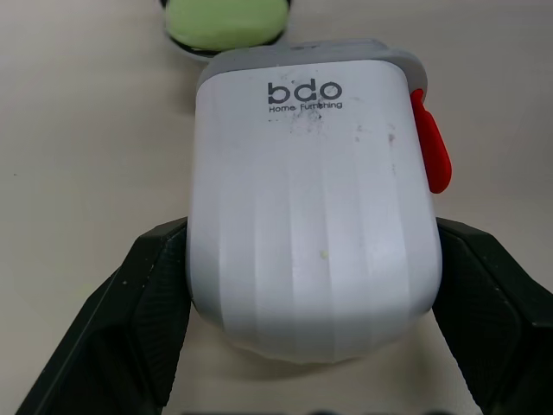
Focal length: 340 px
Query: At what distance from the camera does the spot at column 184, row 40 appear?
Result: Depth: 123 millimeters.
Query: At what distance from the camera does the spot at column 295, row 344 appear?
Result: Depth: 71 millimeters.
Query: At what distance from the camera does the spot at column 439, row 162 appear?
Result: Depth: 100 millimeters.
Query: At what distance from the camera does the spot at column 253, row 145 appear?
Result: Depth: 82 millimeters.
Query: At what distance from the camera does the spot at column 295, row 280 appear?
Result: Depth: 69 millimeters.
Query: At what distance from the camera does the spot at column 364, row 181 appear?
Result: Depth: 77 millimeters.
